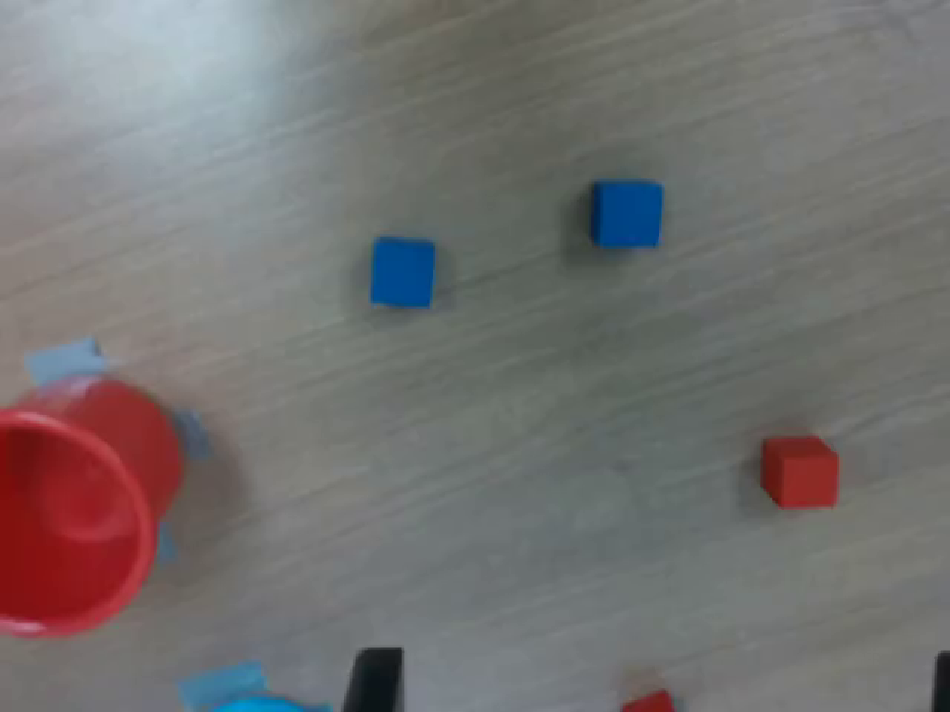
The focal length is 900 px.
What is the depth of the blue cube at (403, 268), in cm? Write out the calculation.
True size ~ 2.8 cm
Edges: (403, 239), (403, 306)
Size in pixels = 306 - 239 = 67 px
Depth = focal length * true size / size in pixels = 900 * 2.8 / 67 = 37.6 cm
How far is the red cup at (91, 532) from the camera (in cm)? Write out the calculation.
True size ~ 10.5 cm
Edges: (91, 377), (91, 628)
Size in pixels = 628 - 377 = 251 px
Depth = focal length * true size / size in pixels = 900 * 10.5 / 251 = 37.6 cm
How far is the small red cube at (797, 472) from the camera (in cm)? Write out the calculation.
True size ~ 3.3 cm
Edges: (762, 472), (837, 472)
Size in pixels = 837 - 762 = 75 px
Depth = focal length * true size / size in pixels = 900 * 3.3 / 75 = 39.6 cm
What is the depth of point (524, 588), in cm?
45.1
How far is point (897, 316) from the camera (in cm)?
42.0
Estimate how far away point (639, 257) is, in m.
0.407
